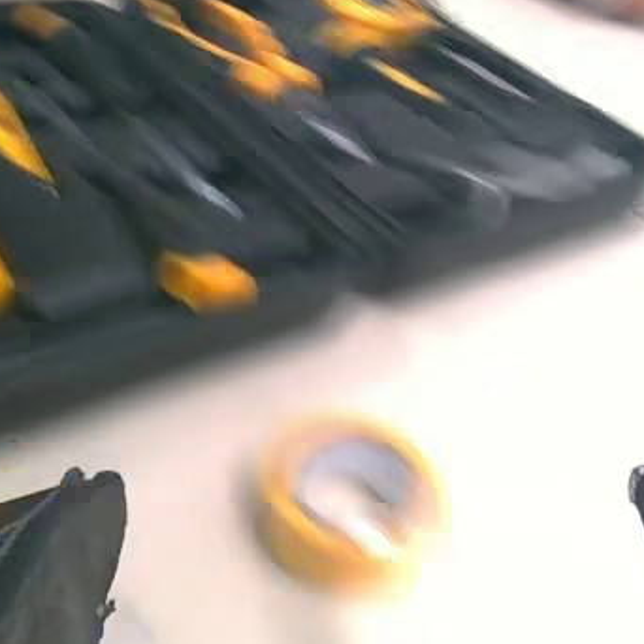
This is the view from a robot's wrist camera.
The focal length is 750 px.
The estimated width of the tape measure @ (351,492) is 49 mm.
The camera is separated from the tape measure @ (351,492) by 201 mm.
